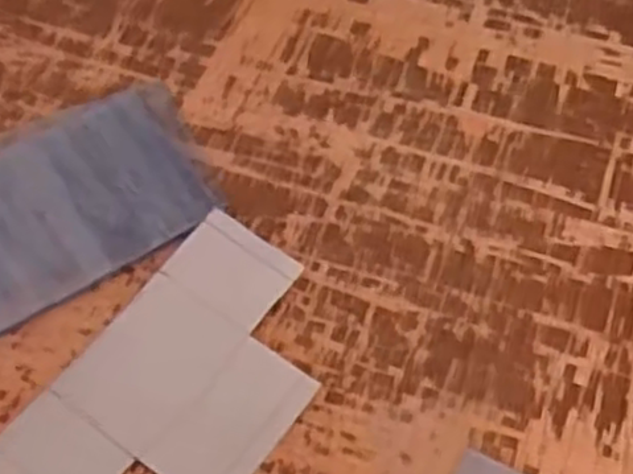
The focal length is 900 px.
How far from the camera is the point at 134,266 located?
47.0cm

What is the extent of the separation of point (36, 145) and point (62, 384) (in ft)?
0.504

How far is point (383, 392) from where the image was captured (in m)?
0.428

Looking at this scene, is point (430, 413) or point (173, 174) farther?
point (173, 174)

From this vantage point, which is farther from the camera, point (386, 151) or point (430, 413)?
point (386, 151)

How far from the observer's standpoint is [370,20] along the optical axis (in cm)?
58.4

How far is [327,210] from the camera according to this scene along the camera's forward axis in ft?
1.618

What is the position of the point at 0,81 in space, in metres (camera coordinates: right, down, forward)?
(-0.192, -0.095, 0.553)

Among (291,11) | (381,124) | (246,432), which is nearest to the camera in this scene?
(246,432)

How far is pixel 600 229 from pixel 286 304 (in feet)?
0.573

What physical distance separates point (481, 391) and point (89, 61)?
0.317 meters

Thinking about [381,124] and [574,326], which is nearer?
[574,326]

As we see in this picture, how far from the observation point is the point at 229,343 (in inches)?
17.23

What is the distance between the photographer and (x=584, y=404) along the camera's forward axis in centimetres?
42.2

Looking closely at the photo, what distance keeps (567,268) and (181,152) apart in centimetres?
21.9

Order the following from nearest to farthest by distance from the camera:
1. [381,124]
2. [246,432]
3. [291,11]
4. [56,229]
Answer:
1. [246,432]
2. [56,229]
3. [381,124]
4. [291,11]

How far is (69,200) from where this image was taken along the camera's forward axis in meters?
0.490

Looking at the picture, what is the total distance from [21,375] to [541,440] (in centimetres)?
25.1

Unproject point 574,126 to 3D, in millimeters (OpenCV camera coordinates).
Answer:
(150, -64, 526)

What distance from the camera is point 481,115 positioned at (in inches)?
20.97

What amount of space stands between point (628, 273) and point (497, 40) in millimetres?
184

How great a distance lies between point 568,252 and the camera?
474 mm

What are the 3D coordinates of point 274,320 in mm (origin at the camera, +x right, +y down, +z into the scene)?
(-21, 42, 451)
